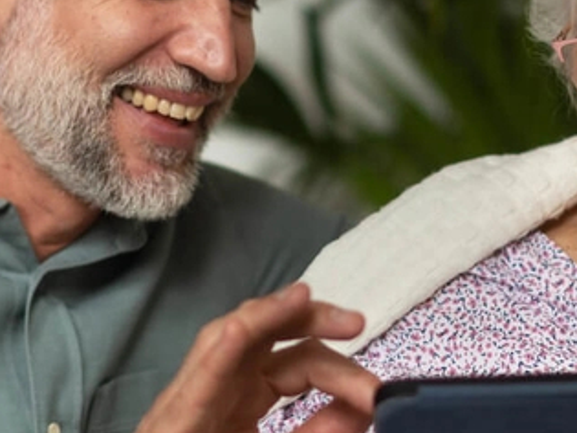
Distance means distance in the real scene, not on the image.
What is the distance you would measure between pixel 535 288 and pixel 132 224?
0.42m

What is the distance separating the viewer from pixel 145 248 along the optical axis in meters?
1.84

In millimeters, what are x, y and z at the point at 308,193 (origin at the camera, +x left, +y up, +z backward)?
(-32, 36, -2943)

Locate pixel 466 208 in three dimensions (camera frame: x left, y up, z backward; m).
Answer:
(-0.15, 0.01, -1.63)

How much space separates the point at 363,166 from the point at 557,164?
1.19 m

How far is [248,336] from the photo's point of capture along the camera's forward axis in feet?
3.81

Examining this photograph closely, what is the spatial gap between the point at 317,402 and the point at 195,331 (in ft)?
1.00

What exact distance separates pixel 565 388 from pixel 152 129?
27.4 inches

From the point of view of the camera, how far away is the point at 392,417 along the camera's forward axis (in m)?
1.13

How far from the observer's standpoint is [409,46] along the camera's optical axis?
2.85 meters

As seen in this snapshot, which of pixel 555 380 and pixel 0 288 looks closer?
pixel 555 380

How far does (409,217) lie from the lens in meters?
1.63

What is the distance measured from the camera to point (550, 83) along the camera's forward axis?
2.46m

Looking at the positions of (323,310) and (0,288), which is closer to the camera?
(323,310)

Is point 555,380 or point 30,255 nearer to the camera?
point 555,380

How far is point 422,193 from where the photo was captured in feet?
5.46

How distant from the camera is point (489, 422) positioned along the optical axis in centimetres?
114

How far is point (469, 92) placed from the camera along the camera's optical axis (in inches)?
108

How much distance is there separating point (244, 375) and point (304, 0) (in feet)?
6.57

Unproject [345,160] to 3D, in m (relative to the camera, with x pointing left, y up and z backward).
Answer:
(-0.09, 0.09, -2.85)

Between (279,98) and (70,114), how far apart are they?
3.74 ft
